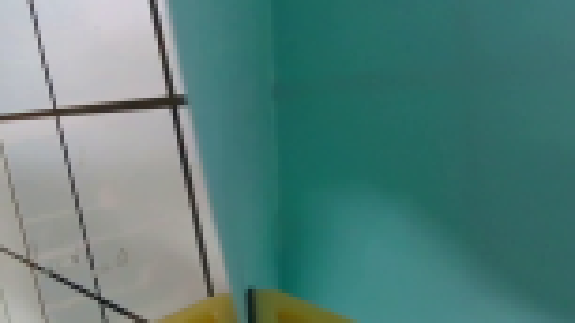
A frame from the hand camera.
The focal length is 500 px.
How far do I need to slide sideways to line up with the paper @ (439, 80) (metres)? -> right by 0.04 metres
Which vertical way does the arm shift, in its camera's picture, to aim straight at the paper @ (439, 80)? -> up
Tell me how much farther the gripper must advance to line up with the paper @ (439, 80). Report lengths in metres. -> roughly 0.03 metres
